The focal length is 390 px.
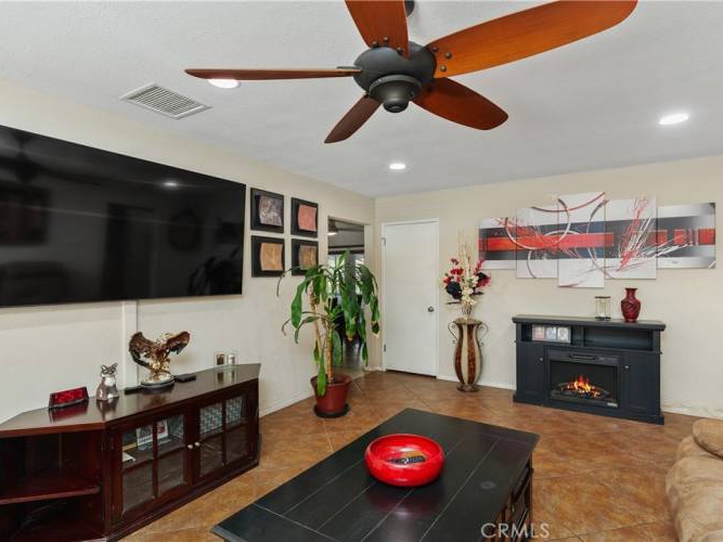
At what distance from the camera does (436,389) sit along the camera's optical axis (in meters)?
4.64

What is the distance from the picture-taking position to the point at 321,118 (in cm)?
272

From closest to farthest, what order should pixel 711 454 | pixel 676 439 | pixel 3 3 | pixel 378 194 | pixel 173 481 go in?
pixel 3 3 < pixel 711 454 < pixel 173 481 < pixel 676 439 < pixel 378 194

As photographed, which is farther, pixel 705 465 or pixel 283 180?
pixel 283 180

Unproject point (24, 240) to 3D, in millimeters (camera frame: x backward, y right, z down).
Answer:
(-2206, -1880, -173)

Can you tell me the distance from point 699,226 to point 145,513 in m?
5.01

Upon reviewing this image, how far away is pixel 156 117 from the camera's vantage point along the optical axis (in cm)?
273

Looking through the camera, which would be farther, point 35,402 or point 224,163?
point 224,163

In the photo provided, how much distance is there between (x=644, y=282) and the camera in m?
3.89

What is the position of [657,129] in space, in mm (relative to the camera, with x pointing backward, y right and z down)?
(-2892, 2250, -1074)

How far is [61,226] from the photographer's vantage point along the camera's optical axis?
7.71 feet

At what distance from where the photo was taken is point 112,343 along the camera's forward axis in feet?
8.78

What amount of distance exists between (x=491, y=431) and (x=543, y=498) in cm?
69

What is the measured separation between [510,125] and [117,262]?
2.91 metres

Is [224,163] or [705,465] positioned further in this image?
[224,163]

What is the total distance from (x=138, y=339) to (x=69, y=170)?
1.14 meters

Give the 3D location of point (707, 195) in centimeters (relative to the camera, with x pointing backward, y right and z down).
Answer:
(-361, 330, -72)

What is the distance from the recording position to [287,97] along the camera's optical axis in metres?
2.40

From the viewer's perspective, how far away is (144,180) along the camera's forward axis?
2.77 m

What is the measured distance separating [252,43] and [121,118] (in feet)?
4.79

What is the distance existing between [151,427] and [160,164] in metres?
1.83

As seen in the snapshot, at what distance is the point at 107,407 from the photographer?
89.5 inches

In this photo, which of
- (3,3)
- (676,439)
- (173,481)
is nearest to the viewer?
(3,3)
